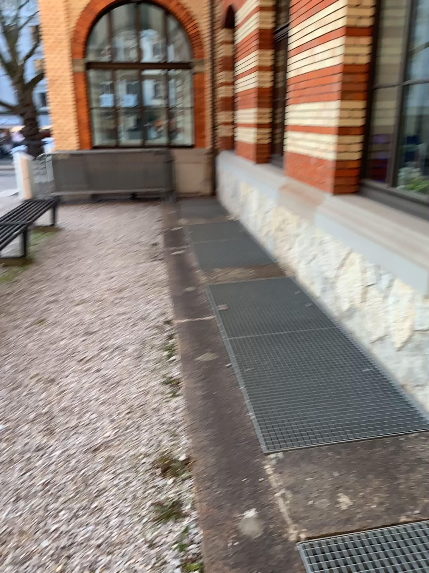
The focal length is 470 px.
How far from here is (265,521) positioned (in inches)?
77.7

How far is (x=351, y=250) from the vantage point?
388cm

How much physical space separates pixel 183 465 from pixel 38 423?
921 mm

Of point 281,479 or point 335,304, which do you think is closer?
point 281,479

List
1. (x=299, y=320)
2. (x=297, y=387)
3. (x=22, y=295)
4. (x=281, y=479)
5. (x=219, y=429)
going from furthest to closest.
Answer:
(x=22, y=295) → (x=299, y=320) → (x=297, y=387) → (x=219, y=429) → (x=281, y=479)

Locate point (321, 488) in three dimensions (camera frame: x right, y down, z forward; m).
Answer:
(0.48, 0.93, 2.12)

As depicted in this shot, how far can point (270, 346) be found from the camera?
3.44 m

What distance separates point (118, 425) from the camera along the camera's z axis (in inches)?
105

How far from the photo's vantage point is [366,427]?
2525 millimetres

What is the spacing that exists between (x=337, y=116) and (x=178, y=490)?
3447mm

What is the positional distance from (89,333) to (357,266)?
7.26 feet

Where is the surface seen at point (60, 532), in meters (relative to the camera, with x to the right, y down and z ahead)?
(-0.63, 1.04, 1.95)

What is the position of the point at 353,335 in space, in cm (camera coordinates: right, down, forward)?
(103, 41, 351)

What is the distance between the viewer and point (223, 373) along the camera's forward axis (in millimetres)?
3133

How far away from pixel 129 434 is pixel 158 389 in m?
0.46

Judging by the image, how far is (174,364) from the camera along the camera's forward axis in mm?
3303

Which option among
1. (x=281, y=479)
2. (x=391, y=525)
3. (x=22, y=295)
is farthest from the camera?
(x=22, y=295)

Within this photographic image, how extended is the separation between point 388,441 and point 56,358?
228cm

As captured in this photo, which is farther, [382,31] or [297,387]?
[382,31]

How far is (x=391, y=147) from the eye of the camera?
3.91 metres

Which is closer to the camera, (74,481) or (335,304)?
(74,481)

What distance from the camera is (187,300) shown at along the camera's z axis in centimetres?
443

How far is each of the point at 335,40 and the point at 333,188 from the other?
4.24 ft
